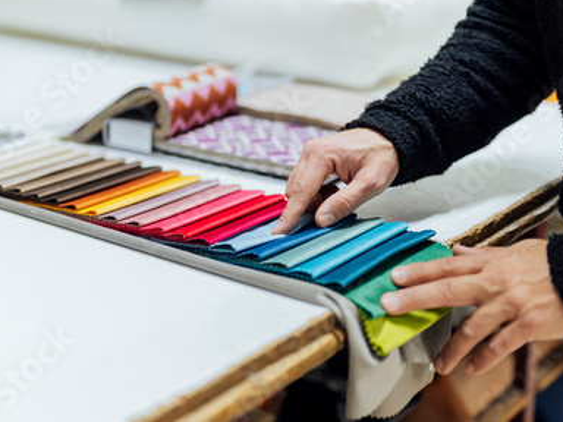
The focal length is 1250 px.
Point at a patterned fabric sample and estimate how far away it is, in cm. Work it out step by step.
Position in the image: (252, 138)
Endpoints: (169, 139), (333, 132)
Size in the image = √((333 − 169)² + (139 − 132)²) = 164 px
Physical size ≈ 21.6 cm
Depth = focal length × physical size / size in the image = 1250 × 21.6 / 164 = 164.6 cm
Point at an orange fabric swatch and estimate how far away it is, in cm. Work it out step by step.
Position in the image: (119, 191)
Endpoints: (59, 205), (178, 172)
Size in the image = √((178 − 59)² + (205 − 172)²) = 123 px
Physical size ≈ 13.7 cm
Depth = focal length × physical size / size in the image = 1250 × 13.7 / 123 = 139.2 cm
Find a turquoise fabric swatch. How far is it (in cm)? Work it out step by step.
Position in the image: (324, 243)
Endpoints: (263, 263), (406, 224)
Size in the image = √((406 − 263)² + (263 − 224)²) = 148 px
Physical size ≈ 14.7 cm
Depth = focal length × physical size / size in the image = 1250 × 14.7 / 148 = 124.2 cm
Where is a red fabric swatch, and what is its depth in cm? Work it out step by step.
Position in the image: (198, 213)
Endpoints: (140, 233), (261, 192)
Size in the image = √((261 − 140)² + (233 − 192)²) = 128 px
Physical size ≈ 13.6 cm
Depth = focal length × physical size / size in the image = 1250 × 13.6 / 128 = 132.8 cm
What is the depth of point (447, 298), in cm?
115.6
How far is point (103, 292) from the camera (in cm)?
120.3
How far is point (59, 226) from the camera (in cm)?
135.3
